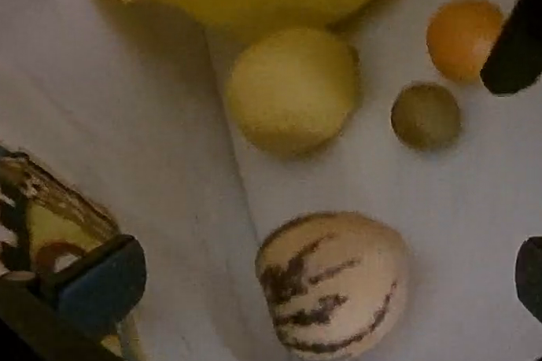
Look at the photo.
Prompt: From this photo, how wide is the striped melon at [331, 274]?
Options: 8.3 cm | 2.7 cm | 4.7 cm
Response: 4.7 cm

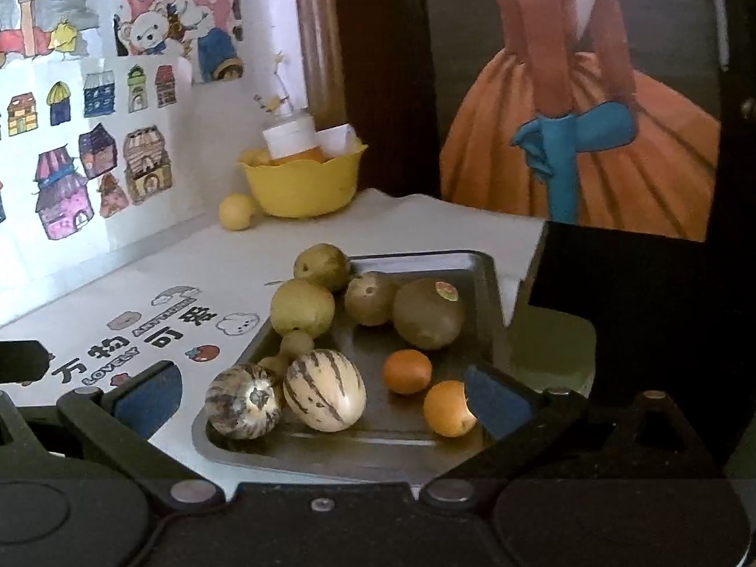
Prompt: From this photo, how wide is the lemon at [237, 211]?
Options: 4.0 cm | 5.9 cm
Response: 5.9 cm

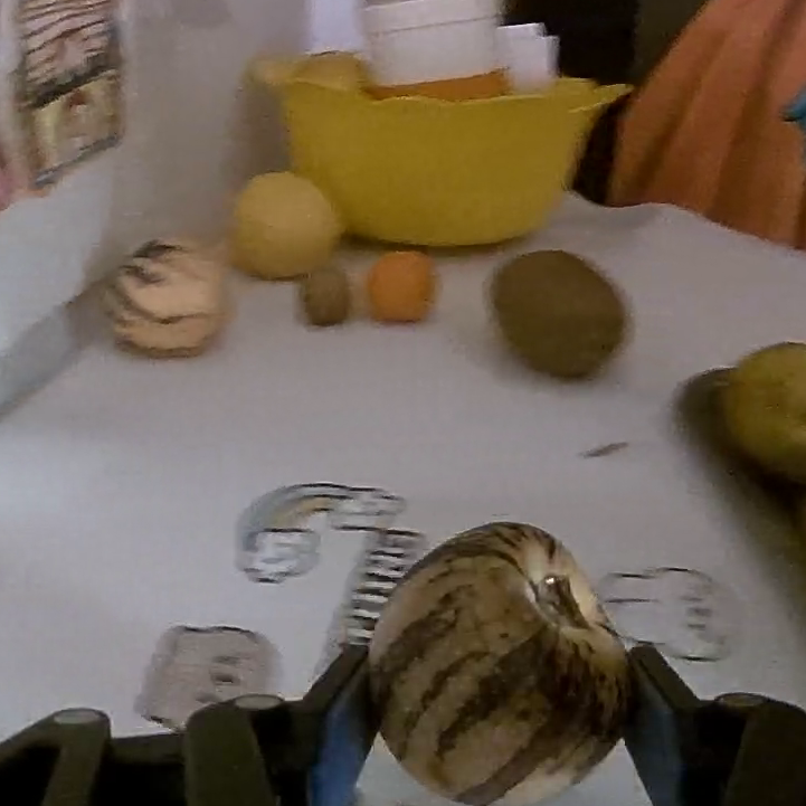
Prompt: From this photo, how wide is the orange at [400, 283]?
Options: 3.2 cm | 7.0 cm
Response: 3.2 cm

